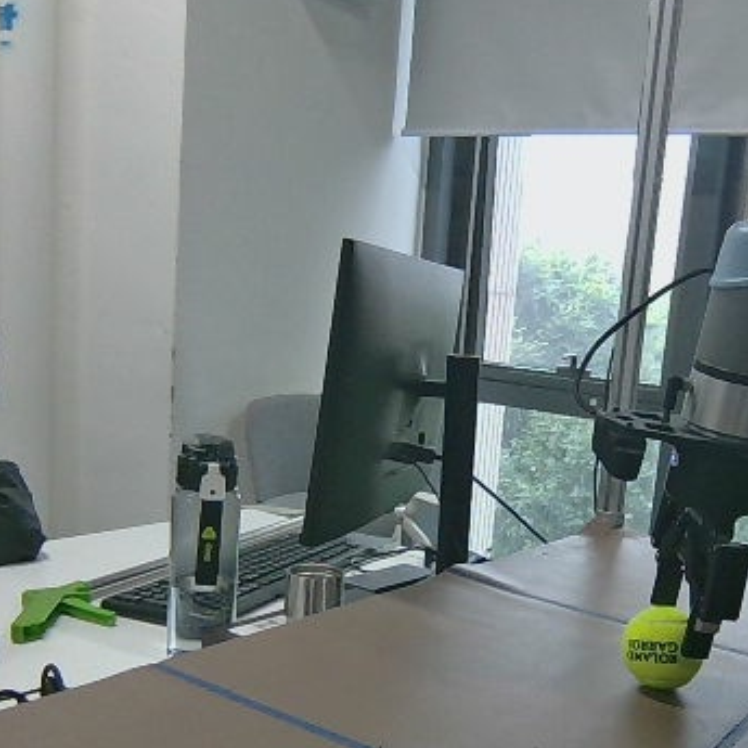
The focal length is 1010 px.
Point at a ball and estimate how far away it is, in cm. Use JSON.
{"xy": [651, 647], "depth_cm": 80.3}
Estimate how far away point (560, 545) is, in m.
1.298
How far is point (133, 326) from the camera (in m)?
2.322
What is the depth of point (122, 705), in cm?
69.5
